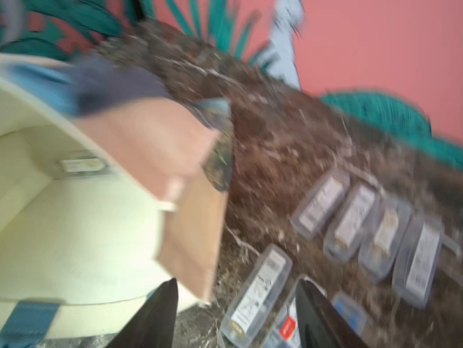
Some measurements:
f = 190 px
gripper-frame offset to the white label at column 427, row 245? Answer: 30.9 centimeters right / 14.2 centimeters down / 17.6 centimeters forward
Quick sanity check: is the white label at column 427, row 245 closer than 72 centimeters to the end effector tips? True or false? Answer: True
